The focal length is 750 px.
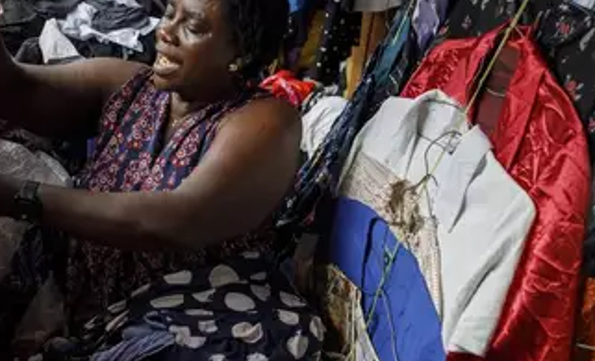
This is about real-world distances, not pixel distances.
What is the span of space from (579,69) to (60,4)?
2.37m

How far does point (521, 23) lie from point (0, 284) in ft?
4.40

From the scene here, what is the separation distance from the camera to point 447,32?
6.80 feet

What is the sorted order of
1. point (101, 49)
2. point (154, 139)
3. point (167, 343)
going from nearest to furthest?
point (167, 343) → point (154, 139) → point (101, 49)

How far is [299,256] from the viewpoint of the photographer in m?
1.83

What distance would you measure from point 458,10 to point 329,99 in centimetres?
62

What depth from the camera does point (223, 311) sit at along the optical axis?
1412mm

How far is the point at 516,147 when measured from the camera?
5.16 ft

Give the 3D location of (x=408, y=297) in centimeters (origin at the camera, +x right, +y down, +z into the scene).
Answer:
(21, 23, 146)

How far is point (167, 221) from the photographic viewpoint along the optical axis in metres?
1.36

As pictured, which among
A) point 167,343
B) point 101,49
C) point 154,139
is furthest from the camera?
point 101,49

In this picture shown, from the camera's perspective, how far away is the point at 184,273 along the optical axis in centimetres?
148

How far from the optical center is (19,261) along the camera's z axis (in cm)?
170

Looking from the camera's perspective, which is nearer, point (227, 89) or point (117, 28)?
point (227, 89)

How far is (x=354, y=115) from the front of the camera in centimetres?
203

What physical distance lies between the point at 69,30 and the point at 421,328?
2.28m

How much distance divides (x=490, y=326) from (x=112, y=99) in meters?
0.97

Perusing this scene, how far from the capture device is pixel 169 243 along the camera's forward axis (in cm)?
138

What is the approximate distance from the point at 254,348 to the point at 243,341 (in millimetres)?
25

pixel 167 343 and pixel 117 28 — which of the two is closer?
pixel 167 343

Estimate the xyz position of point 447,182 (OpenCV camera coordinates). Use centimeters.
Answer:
(30, 1, 153)

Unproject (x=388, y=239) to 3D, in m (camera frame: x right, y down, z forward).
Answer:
(0.19, 0.12, 1.58)

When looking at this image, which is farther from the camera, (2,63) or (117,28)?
(117,28)
